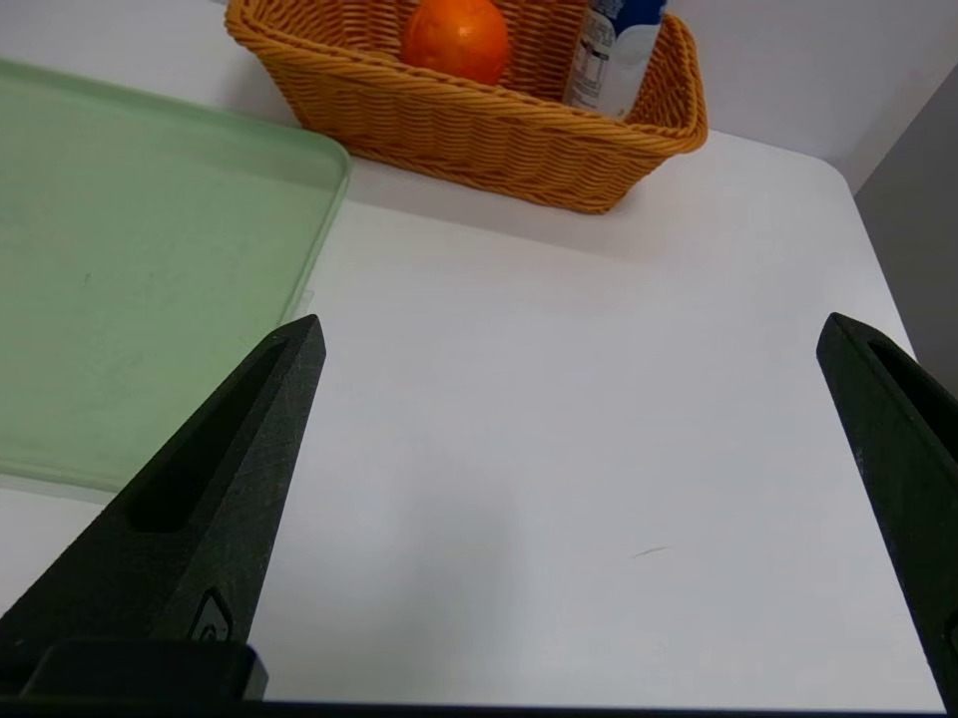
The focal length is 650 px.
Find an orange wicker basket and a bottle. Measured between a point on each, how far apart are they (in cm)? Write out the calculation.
Orange wicker basket: pixel (492, 138), depth ≈ 40.2 cm
Bottle: pixel (616, 46), depth ≈ 40.6 cm
Offset across the image ≈ 9.8 cm
Depth offset = 40.6 - 40.2 = 0.4 cm
Total distance = sqrt(offset across the image^2 + depth offset^2) = sqrt(9.8^2 + 0.4^2) = 9.8 cm
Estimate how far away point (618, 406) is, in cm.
36.1
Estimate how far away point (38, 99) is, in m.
0.409
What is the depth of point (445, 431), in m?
0.327
